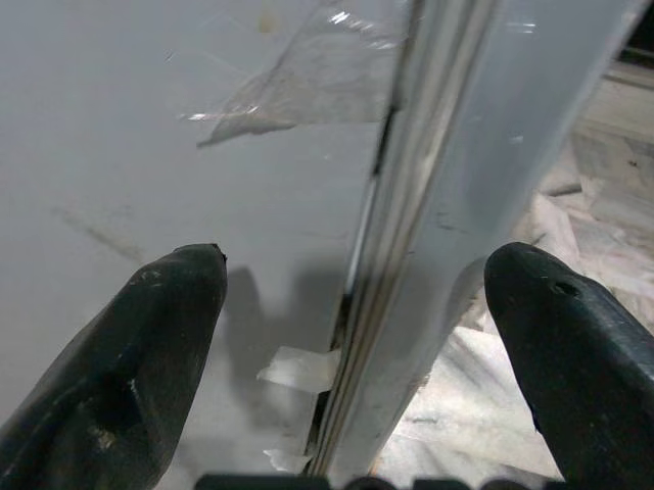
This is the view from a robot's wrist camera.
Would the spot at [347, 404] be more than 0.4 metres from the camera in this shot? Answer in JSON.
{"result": false}
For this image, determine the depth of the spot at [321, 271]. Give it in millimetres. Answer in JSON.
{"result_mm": 143}
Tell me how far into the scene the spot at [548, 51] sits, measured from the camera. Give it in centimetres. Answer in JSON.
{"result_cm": 8.8}
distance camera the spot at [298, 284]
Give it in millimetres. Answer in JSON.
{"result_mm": 150}
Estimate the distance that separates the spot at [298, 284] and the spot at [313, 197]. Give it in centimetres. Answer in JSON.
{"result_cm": 3.8}
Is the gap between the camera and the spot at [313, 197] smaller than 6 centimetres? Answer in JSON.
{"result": false}
